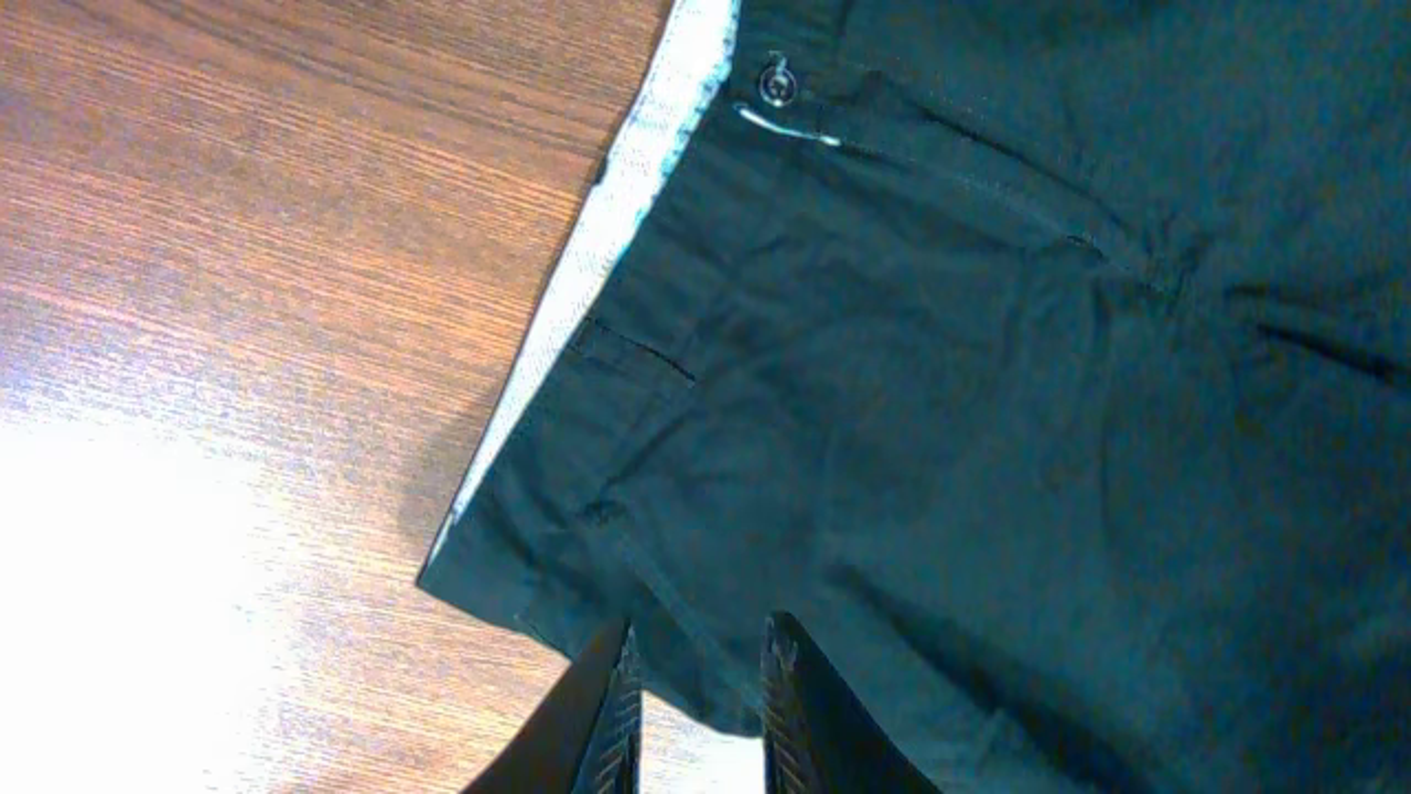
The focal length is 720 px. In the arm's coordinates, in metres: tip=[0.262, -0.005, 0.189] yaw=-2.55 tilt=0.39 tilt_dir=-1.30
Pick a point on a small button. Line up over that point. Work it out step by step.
Small button: pixel (774, 82)
Where the gripper would land: (642, 439)
Offset right in the picture ≈ 0.052 m
Offset up in the picture ≈ 0.143 m
Picture right, in the arm's axes = (cos(yaw), sin(yaw)) = (cos(-2.55), sin(-2.55)) = (-0.830, -0.558)
Picture up, in the arm's axes = (-sin(yaw), cos(yaw)) = (0.558, -0.830)
Move = offset right * picture right + offset up * picture up = 0.052 * (-0.830, -0.558) + 0.143 * (0.558, -0.830) = (0.037, -0.148) m
Target = tip + move = (0.262, -0.005) + (0.037, -0.148) = (0.299, -0.153) m
Length of the move = sqrt(0.037^2 + (-0.148)^2) = 0.153 m
Lined up before the move (within 0.02 m)? 0.153 >= 0.02, so no
